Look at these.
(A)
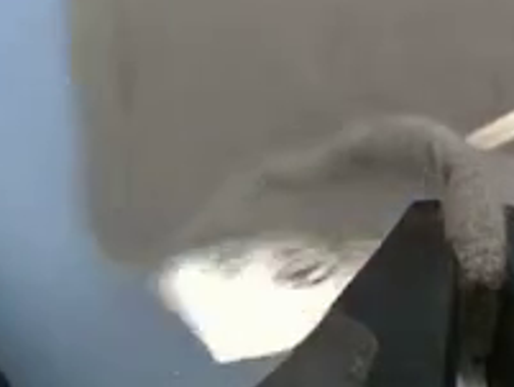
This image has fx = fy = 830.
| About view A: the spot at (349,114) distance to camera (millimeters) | 256 |
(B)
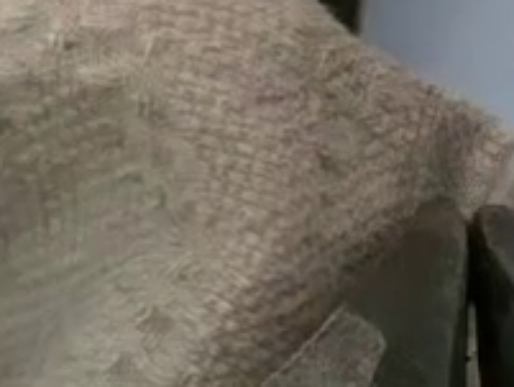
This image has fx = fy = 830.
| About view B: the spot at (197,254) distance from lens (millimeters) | 106 |
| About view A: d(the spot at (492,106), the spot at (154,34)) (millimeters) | 109 |
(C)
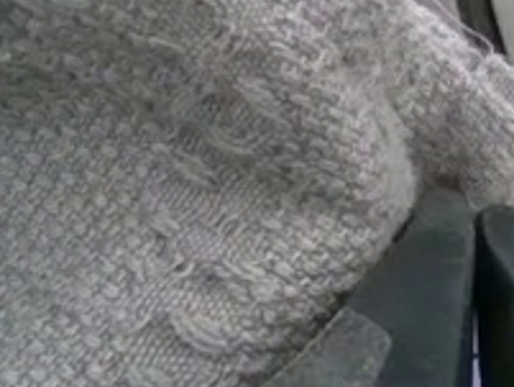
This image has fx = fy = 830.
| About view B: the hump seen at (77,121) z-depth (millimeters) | 107 |
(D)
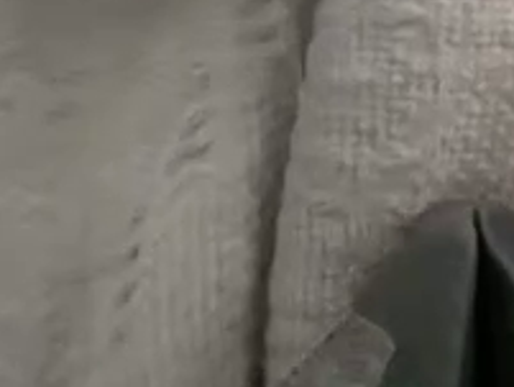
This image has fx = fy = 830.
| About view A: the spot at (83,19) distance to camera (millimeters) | 275 |
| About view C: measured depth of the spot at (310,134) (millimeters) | 101 |
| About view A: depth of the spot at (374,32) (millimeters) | 253 |
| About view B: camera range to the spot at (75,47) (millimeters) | 104 |
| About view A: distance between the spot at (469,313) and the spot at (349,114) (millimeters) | 170 |
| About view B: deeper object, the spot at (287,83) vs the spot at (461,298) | spot at (287,83) |
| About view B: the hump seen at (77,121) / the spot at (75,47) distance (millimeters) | 9 |
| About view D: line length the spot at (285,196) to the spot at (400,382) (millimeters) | 52 |
